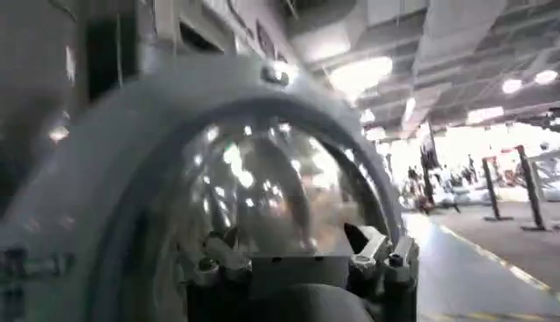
Question: Between point 283,14 and point 277,37, which is at greater depth? Answer in a sentence.
Answer: Of the two, point 283,14 and point 277,37, the farther is point 283,14.

Question: At what distance from the camera does point 239,18 appear? Tell me briefly.
Answer: The photo places point 239,18 at a depth of 3.22 m.

Question: How far does point 283,14 sit from point 277,37? Tell me briefly.
Answer: Point 277,37 and point 283,14 are 1.12 m apart.

